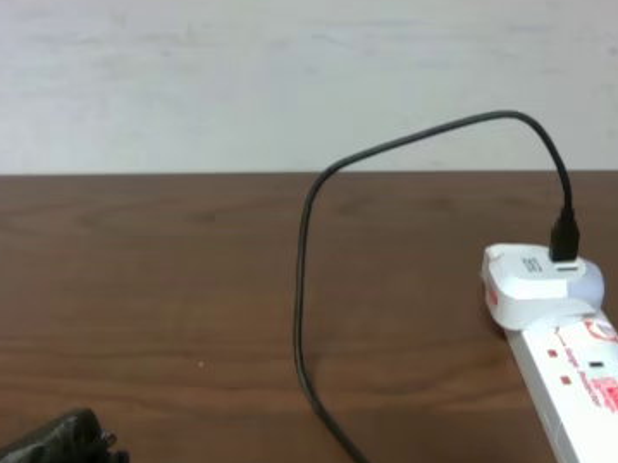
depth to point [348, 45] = 56.4 cm
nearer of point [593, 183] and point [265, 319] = point [265, 319]
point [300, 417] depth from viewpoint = 30.7 cm
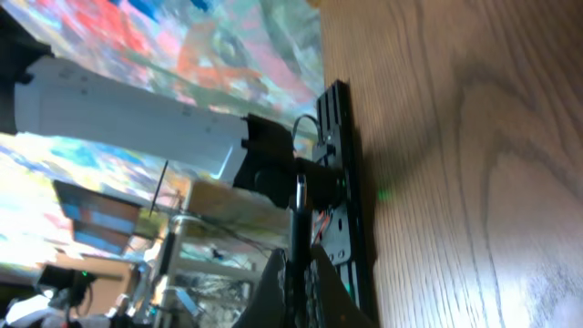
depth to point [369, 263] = 33.9 cm
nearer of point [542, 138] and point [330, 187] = point [542, 138]
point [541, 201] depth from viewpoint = 21.4 cm
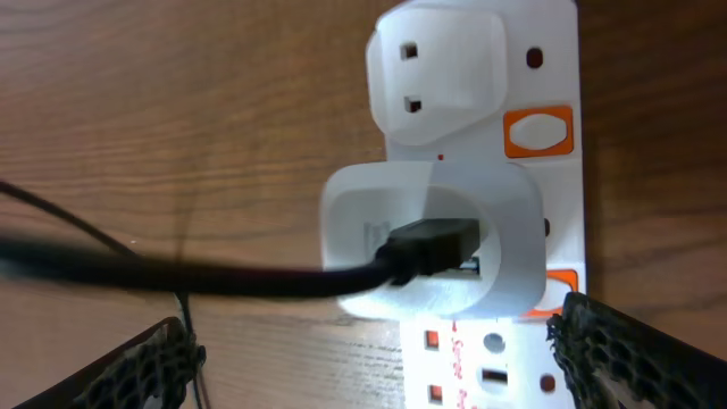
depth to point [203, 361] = 23.1 cm
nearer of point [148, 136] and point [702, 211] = point [702, 211]
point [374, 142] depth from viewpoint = 17.0 cm
